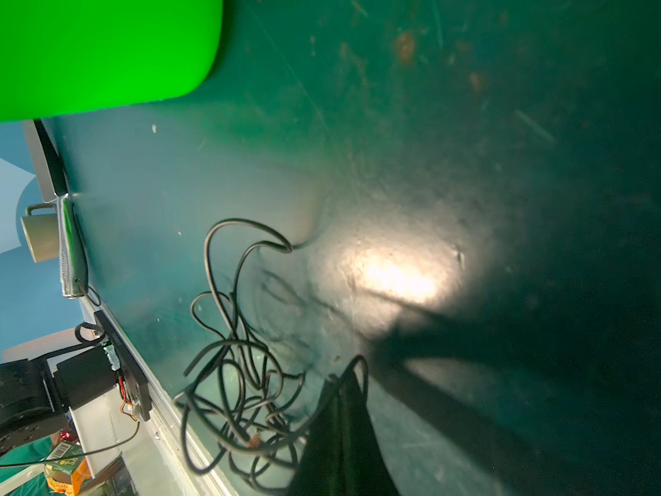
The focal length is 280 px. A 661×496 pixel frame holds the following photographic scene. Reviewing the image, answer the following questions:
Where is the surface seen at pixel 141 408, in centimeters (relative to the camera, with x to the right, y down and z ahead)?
(-24.8, 19.7, 38.0)

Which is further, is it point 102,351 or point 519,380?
point 102,351

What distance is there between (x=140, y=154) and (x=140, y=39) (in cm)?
13.7

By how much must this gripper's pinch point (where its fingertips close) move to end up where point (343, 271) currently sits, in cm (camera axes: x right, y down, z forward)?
(0.3, -3.8, 0.2)

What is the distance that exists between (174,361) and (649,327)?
0.31m

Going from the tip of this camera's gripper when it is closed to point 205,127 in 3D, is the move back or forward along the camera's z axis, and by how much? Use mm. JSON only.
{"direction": "forward", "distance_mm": 37}

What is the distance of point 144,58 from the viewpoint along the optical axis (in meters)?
0.09

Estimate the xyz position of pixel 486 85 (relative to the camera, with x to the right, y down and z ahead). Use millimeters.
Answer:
(34, -34, 59)

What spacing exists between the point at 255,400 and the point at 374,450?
120 millimetres

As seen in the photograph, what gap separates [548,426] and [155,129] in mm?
222

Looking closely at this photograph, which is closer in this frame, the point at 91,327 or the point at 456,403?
the point at 456,403

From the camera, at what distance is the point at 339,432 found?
0.07 meters

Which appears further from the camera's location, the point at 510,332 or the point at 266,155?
the point at 266,155

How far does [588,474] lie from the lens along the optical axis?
6.7 cm

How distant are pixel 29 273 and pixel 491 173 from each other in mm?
827

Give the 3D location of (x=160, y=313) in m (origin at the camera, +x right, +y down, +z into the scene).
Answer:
(-0.153, 0.054, 0.256)

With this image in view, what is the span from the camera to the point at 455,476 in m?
0.09

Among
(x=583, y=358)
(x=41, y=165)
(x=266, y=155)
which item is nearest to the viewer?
(x=583, y=358)

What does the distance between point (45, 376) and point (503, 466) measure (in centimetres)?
51.1

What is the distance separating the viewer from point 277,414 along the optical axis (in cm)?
15.1

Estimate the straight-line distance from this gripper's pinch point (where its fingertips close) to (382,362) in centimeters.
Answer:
1.9

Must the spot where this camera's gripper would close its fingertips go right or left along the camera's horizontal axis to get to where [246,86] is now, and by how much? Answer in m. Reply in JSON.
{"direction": "left", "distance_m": 0.035}

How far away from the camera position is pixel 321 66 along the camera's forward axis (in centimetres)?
8.4

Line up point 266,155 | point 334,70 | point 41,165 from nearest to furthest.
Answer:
1. point 334,70
2. point 266,155
3. point 41,165

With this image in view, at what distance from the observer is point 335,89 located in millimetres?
83

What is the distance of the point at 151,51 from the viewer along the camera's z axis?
91 mm

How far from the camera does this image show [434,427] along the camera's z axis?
92 millimetres
